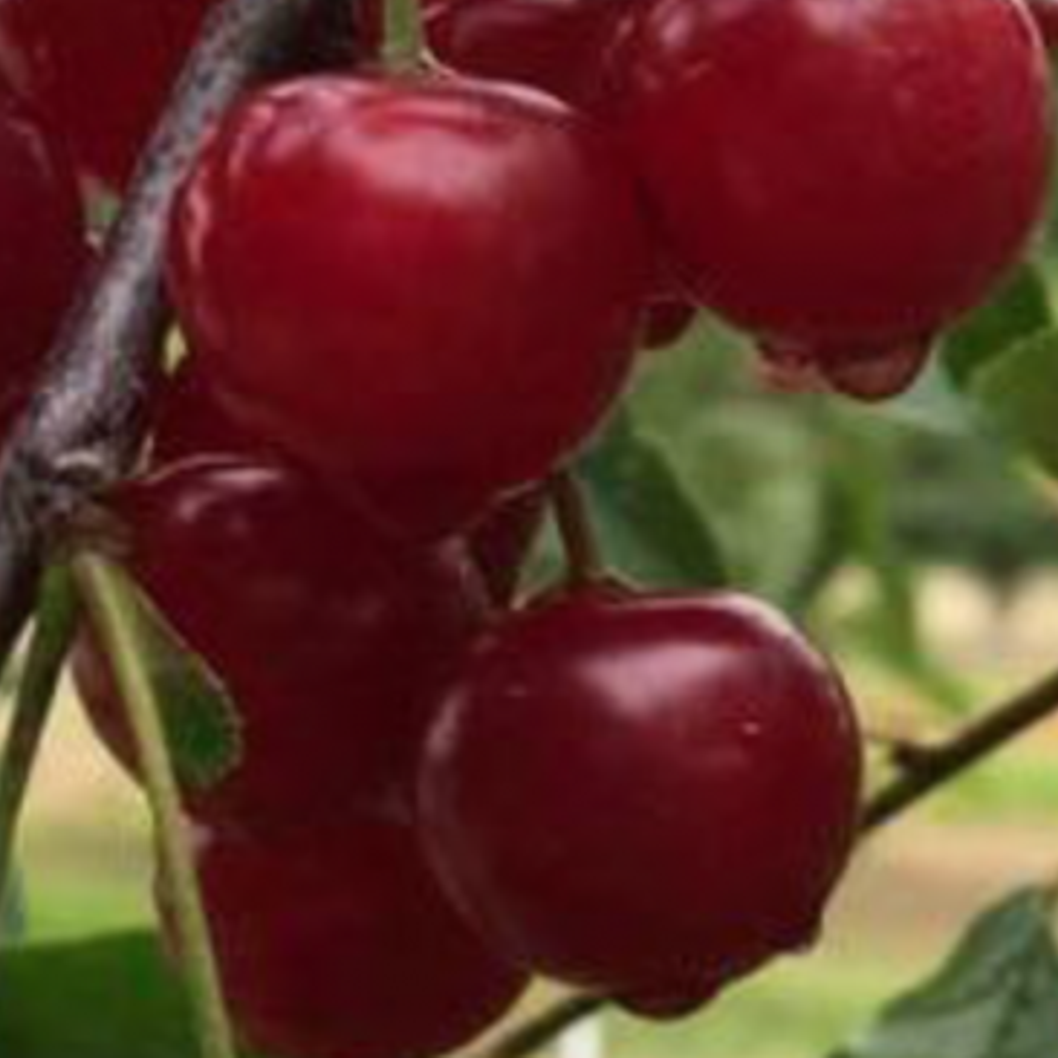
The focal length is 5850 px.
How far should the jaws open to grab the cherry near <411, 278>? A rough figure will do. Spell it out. Two centimetres
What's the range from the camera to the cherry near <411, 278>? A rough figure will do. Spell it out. Twenty-five centimetres
